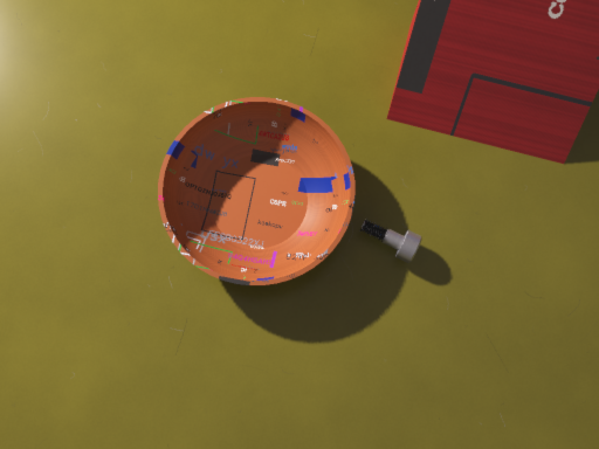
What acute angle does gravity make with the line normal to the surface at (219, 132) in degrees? 46
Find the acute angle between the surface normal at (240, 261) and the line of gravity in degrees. 40
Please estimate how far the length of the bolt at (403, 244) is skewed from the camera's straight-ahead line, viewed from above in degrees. 67
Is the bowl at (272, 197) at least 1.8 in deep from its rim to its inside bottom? Nope
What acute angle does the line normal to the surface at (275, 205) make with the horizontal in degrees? 90
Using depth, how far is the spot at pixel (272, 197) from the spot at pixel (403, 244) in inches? 2.8
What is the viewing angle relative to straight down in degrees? 14
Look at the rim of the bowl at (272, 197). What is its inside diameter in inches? 3.6
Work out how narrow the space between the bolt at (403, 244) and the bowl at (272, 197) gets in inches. 0.5
